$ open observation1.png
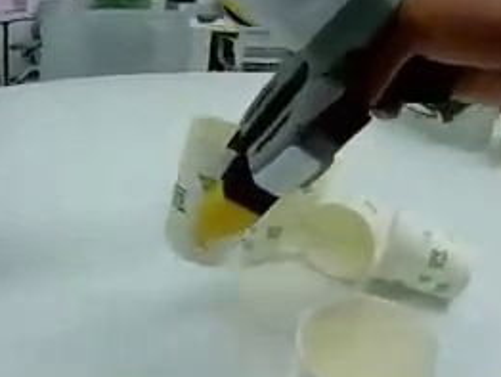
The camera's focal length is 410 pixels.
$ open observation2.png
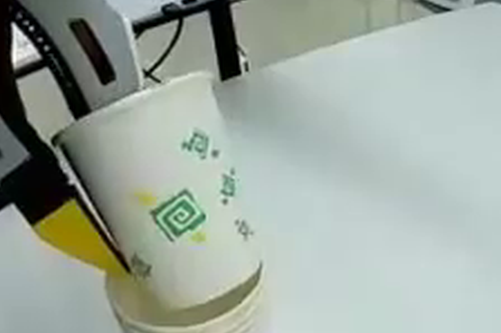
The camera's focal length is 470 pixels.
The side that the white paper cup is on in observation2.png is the left.
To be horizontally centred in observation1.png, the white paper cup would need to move left.
